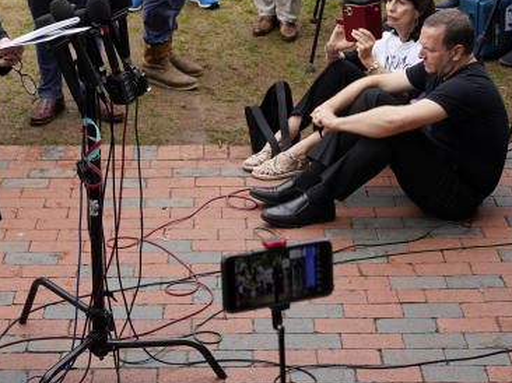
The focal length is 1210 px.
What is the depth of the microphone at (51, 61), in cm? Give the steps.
Edges: (66, 14), (36, 118)
Physical size parallel to the image plane ≈ 38.3 cm
Apparent size = √((66 - 36)² + (118 - 14)²) = 108 px
Distance from the camera = focal length × physical size / apparent size = 1210 × 38.3 / 108 = 429.1 cm
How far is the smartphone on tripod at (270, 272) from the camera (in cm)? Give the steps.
Edges: (220, 279), (333, 272)
Physical size parallel to the image plane ≈ 28.3 cm
Apparent size = √((333 - 220)² + (279 - 272)²) = 113 px
Distance from the camera = focal length × physical size / apparent size = 1210 × 28.3 / 113 = 303.0 cm
